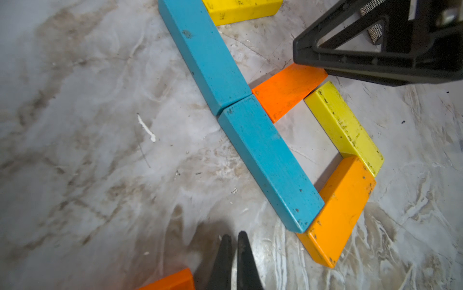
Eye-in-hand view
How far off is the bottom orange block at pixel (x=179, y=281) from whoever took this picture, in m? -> Roughly 0.078 m from the viewpoint.
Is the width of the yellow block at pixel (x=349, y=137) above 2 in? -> No
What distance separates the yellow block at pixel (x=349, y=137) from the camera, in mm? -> 142 mm from the camera.
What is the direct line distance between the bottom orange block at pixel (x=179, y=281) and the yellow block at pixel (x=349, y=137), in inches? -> approx 6.3 in
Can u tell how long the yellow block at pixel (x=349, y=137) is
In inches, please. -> Estimated 3.5 in.
